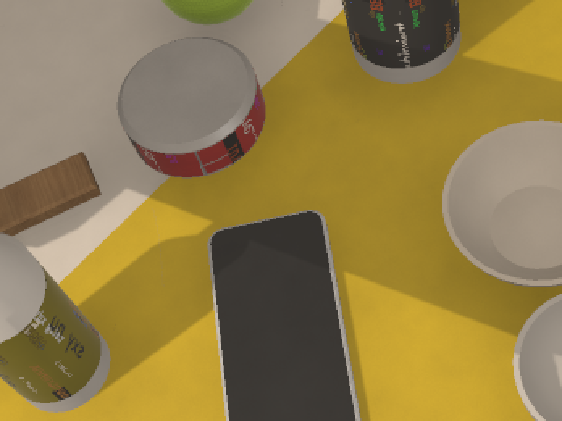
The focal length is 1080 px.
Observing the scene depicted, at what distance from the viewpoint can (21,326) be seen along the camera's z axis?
0.512m

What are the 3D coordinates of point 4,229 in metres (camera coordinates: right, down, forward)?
(-0.164, 0.012, 0.650)

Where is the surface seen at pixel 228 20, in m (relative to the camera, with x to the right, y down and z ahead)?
(-0.033, -0.122, 0.694)

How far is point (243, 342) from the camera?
581mm

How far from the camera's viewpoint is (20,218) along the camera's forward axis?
2.132 ft

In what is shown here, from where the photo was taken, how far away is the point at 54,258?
64.5 cm

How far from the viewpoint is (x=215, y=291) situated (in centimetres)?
60.0

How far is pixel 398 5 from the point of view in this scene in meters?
0.596

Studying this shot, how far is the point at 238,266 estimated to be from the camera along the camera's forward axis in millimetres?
605

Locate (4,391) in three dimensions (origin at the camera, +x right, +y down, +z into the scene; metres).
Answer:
(-0.153, 0.100, 0.605)

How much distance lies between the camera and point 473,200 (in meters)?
0.591

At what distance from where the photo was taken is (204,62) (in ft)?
2.133
